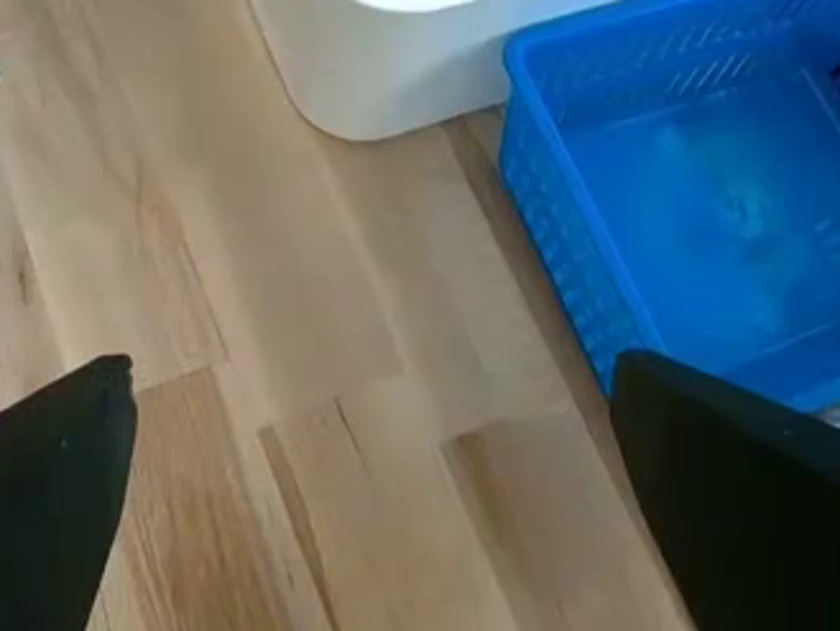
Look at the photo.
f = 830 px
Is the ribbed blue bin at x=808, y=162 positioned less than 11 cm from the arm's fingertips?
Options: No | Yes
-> No
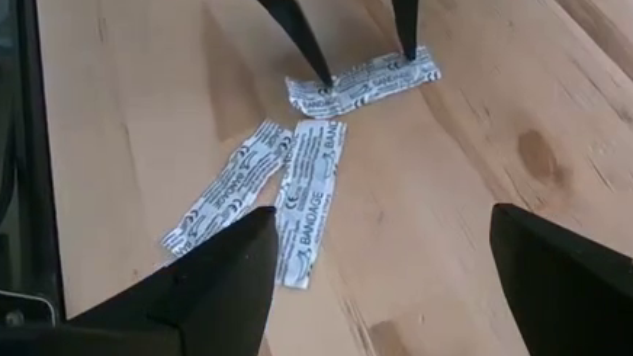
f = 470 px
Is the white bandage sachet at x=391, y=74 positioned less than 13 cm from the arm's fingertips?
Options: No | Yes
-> No
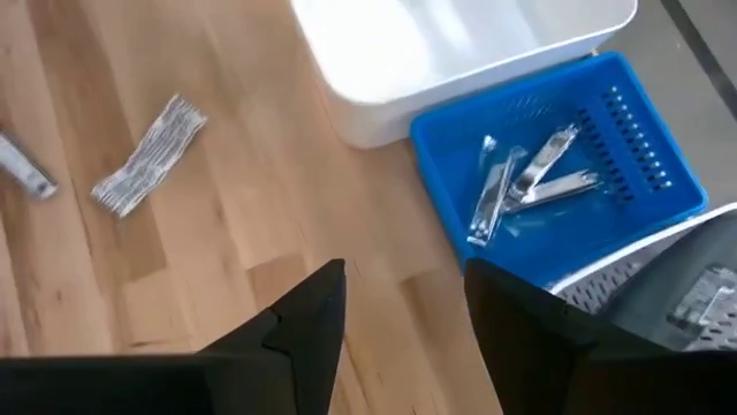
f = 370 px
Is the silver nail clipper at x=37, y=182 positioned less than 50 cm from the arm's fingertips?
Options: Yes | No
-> Yes
